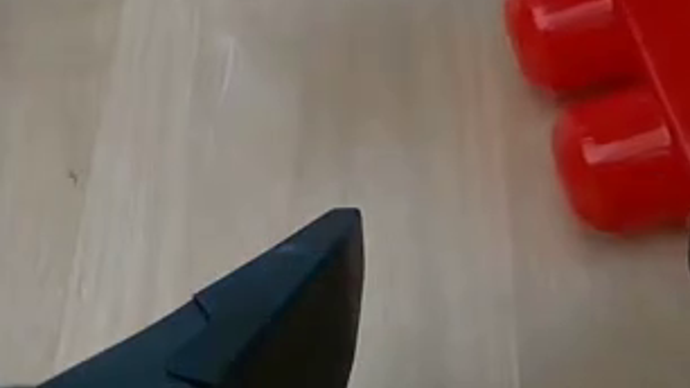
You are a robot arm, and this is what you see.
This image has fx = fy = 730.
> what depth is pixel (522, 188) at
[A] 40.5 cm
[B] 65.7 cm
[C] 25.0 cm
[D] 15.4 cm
D
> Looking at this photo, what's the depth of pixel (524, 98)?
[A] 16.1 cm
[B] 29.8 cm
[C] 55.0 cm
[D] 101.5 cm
A
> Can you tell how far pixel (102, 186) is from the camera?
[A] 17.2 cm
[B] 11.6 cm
A
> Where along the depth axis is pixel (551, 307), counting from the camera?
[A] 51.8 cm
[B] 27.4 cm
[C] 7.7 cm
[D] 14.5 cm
D
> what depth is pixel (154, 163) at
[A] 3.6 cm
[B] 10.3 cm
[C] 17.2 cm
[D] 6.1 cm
C
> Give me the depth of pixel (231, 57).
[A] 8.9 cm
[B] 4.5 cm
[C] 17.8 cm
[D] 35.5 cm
C
